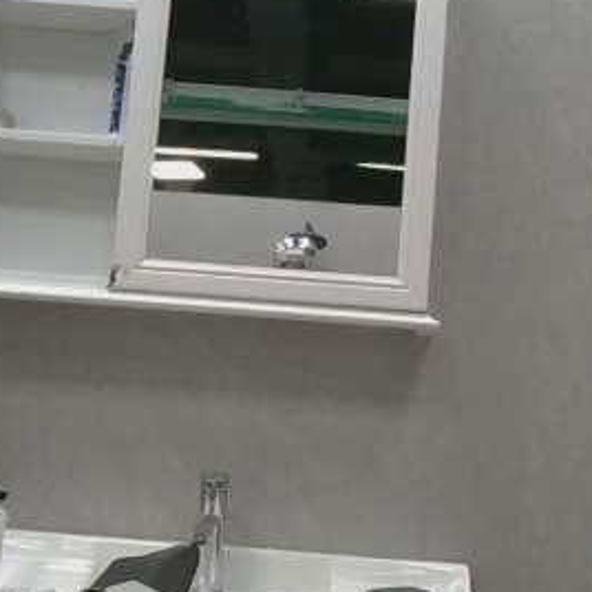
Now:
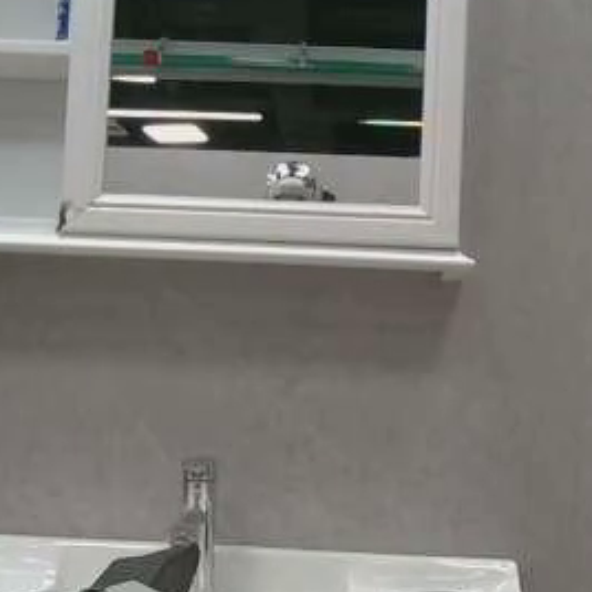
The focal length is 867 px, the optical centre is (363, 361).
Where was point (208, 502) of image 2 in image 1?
[221, 509]
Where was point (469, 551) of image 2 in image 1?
[431, 554]
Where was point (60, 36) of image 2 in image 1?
[113, 129]
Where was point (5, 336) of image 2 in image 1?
[57, 369]
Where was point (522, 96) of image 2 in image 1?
[484, 187]
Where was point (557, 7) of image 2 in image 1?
[514, 118]
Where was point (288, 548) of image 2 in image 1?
[283, 549]
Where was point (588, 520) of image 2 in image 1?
[530, 530]
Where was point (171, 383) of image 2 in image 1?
[192, 411]
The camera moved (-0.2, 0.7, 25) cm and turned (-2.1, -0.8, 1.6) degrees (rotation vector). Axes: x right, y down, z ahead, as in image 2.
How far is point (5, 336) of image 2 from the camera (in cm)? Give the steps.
Same point in image 1: (57, 369)
Lens distortion: small
Corrected for the turn = (57, 369) rotated by (2.1, 0.8, -1.6) degrees = (70, 346)
Shift in x = 70 - 5 = 65 px
Pixels from centre = 70 - 363 = -293 px
Depth = (focal length * move right - pixels from centre * move ahead) / shift = (867 * (-0.2) - (-293) * 25) / 65 = (-173.4 - (-7325)) / 65 = 7151.6 / 65 = 110.0 cm
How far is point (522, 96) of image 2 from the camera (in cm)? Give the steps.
Same point in image 1: (484, 187)
Lens distortion: small
Corrected for the turn = (484, 187) rotated by (2.1, 0.8, -1.6) degrees = (492, 150)
Shift in y = 150 - 96 = 54 px
Pixels from centre = 150 - 361 = -211 px
Depth = (focal length * move down - pixels from centre * move ahead) / shift = (867 * 0.7 - (-211) * 25) / 54 = (606.9 - (-5275)) / 54 = 5881.9 / 54 = 108.9 cm
